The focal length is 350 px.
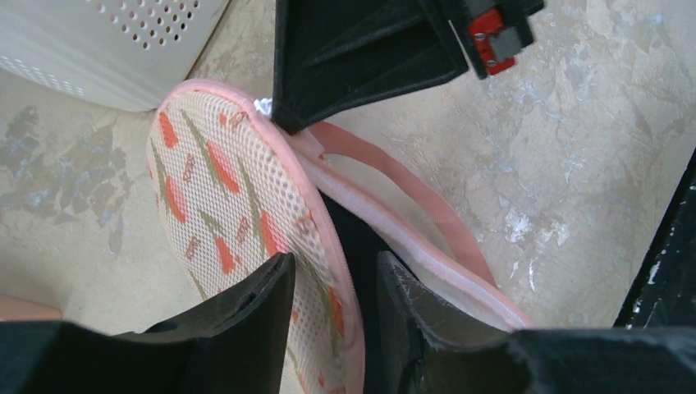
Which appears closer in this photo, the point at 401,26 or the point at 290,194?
the point at 401,26

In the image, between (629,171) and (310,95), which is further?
(629,171)

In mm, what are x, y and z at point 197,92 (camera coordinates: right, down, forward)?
(-72, -50, 163)

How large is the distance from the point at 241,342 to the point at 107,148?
1.033 ft

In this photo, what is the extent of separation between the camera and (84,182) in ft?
1.014

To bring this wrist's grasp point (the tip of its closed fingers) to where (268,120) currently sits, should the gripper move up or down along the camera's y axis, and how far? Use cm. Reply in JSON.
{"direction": "up", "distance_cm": 5.7}

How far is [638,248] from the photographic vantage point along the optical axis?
0.248 m

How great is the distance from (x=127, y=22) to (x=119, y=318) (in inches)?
8.88

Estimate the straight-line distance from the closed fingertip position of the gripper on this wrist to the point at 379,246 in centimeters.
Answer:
1.9

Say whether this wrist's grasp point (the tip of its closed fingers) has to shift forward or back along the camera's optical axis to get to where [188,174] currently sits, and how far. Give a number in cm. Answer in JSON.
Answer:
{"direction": "forward", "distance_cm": 4.3}

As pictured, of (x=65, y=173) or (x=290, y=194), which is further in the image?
(x=65, y=173)

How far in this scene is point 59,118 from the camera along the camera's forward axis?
0.321m

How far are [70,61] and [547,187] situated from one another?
1.093 ft

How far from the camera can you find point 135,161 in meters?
0.306

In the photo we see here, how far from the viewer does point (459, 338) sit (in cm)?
3.8

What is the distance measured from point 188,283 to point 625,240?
13.07 inches

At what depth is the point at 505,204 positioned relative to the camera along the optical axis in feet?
0.863

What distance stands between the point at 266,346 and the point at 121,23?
0.784 ft

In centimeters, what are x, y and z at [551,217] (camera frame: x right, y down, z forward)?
(14.6, 1.2, 25.8)

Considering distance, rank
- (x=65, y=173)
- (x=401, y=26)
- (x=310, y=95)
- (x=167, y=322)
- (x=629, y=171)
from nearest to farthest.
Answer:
(x=167, y=322)
(x=401, y=26)
(x=310, y=95)
(x=629, y=171)
(x=65, y=173)

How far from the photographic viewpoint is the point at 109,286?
29.3cm

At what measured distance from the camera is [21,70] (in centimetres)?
23.8

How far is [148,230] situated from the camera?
0.969ft

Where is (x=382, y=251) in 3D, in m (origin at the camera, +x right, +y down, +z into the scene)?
(0.012, 0.022, 0.151)

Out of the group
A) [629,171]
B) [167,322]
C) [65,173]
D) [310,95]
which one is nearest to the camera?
[167,322]

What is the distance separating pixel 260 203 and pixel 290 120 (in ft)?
0.126

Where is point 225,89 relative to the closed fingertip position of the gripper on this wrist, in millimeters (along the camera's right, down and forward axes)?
(-48, -72, 4)
